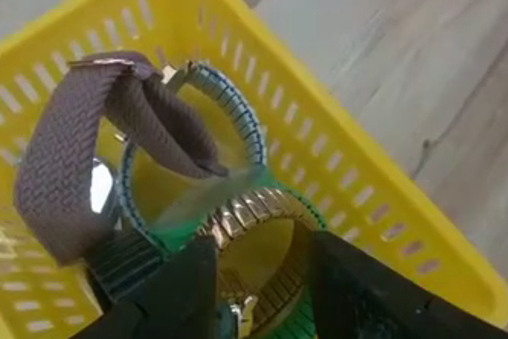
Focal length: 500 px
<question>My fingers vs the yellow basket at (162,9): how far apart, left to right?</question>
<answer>Looks like 0.032 m to the left.</answer>
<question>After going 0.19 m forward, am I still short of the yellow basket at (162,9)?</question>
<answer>no</answer>
